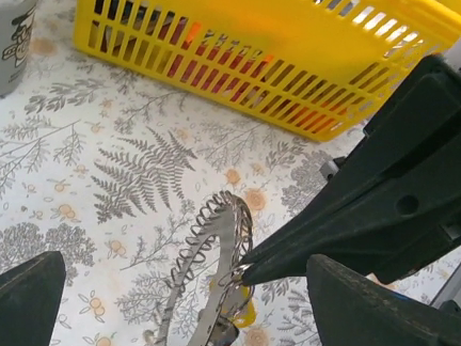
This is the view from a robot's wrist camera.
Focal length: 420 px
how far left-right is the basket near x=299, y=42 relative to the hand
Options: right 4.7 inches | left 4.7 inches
right 4.7 inches
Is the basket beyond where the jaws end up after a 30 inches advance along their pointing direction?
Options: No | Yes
No
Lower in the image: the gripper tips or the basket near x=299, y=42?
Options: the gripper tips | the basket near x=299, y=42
the gripper tips
